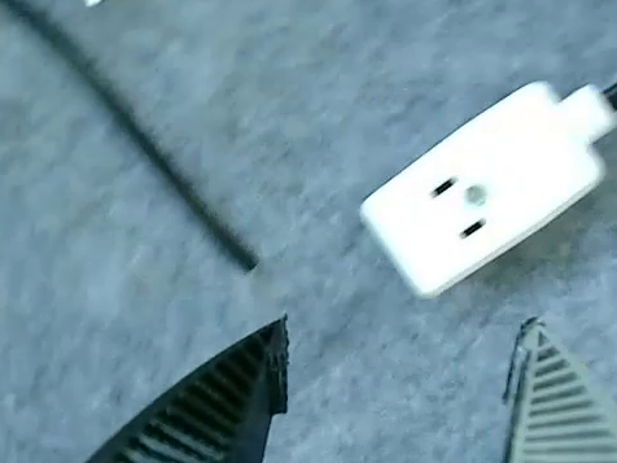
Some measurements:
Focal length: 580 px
Say whether the spot at (x=245, y=70) is located less than 0.21 meters from the camera that shot this. Yes or no? -> Yes.
From the camera's point of view, is the spot at (x=283, y=106) more than 0.26 meters away? Yes or no? -> No.
Estimate depth: the spot at (x=358, y=366). -> 0.171 meters.
Tell me the distance from the camera to the spot at (x=4, y=378). -> 0.201 meters.
depth of the spot at (x=254, y=440) -> 0.106 meters.
